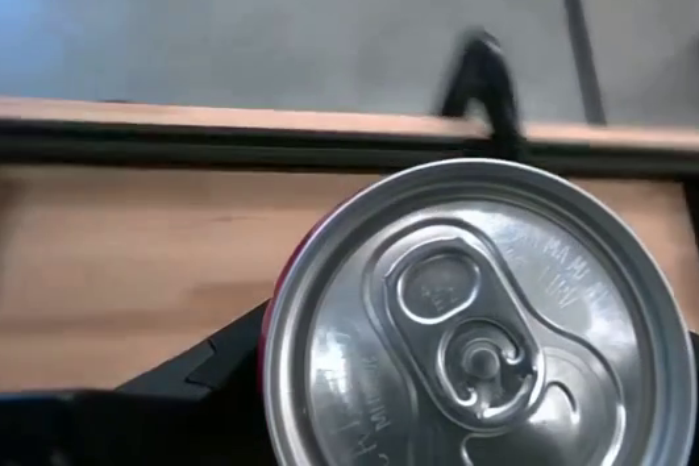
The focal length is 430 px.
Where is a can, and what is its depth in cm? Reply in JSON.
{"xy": [477, 342], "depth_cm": 6.5}
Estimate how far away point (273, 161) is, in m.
0.256
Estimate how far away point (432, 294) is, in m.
0.067
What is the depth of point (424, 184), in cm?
7.0
